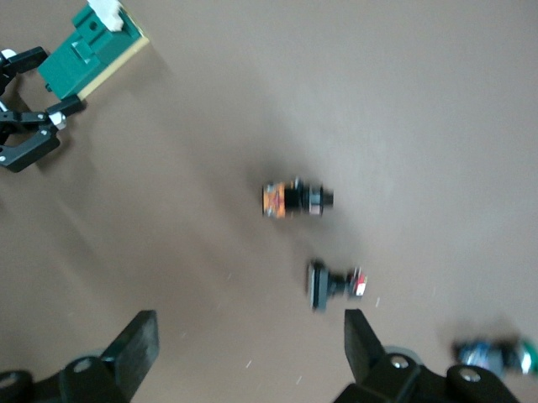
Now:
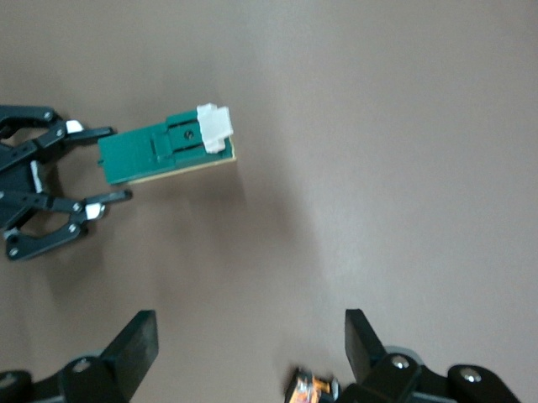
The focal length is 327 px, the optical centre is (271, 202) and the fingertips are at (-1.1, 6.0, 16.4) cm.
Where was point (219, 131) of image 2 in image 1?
[109, 7]
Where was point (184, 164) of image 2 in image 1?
[105, 55]
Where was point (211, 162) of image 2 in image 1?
[129, 49]
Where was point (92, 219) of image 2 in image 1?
[61, 128]
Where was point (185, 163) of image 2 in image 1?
[104, 52]
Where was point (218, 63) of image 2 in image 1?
out of view
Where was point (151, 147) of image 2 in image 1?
[76, 54]
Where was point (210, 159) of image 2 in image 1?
[123, 43]
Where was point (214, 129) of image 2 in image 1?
[105, 7]
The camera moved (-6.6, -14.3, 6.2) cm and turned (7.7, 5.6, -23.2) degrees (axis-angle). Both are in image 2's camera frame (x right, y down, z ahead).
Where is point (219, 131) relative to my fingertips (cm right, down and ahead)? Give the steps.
Same point in image 1: (109, 7)
Lens distortion: small
Without the rotation = (109, 7) rotated by (-7.7, -5.6, 23.2) degrees = (163, 4)
Shift in y = 4 - 131 = -127 px
Pixels from centre = 4 - 202 = -198 px
Depth = (focal length * move down - pixels from centre * move ahead) / shift = (327 * (-14.3) - (-198) * 6.2) / (-127) = (-4676.1 - (-1227.6)) / (-127) = -3448.5 / (-127) = 27.2 cm
Right of the camera = (x - centre x) * depth / focal length = (219 - 271) * 27.2 / 327 = -4.3 cm
Down from the camera = (y - centre y) * depth / focal length = (131 - 202) * 27.2 / 327 = -5.9 cm
From the fingertips = (right, down, depth) - fingertips = (-4.3, -5.9, 27.2) - (-1.1, 6.0, 16.4) = (-3.2, -11.9, 10.8) cm
Between the fingers? no
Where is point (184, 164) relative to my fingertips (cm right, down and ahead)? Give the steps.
Same point in image 1: (105, 55)
Lens distortion: small
Without the rotation = (105, 55) rotated by (-7.7, -5.6, 23.2) degrees = (139, 41)
Shift in y = 41 - 164 = -123 px
Pixels from centre = 41 - 202 = -161 px
Depth = (focal length * move down - pixels from centre * move ahead) / shift = (327 * (-14.3) - (-161) * 6.2) / (-123) = (-4676.1 - (-998.2)) / (-123) = -3677.9 / (-123) = 29.9 cm
Right of the camera = (x - centre x) * depth / focal length = (184 - 271) * 29.9 / 327 = -8.0 cm
Down from the camera = (y - centre y) * depth / focal length = (164 - 202) * 29.9 / 327 = -3.5 cm
From the fingertips = (right, down, depth) - fingertips = (-8.0, -3.5, 29.9) - (-1.1, 6.0, 16.4) = (-6.9, -9.5, 13.5) cm
Between the fingers? no
